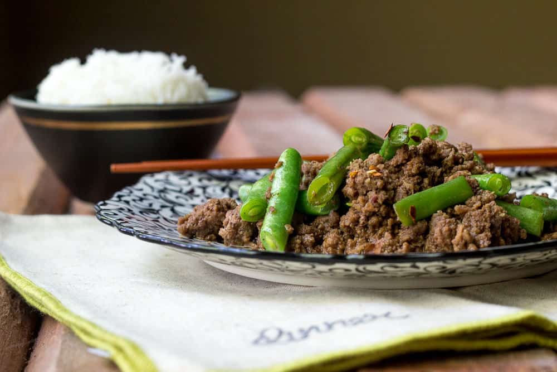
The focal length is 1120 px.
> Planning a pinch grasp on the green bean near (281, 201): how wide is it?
1.1 cm
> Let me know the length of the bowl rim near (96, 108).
12.8 cm
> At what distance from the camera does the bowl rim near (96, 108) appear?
60.8 cm
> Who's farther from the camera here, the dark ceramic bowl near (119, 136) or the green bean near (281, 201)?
the dark ceramic bowl
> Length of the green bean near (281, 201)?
4.4 cm
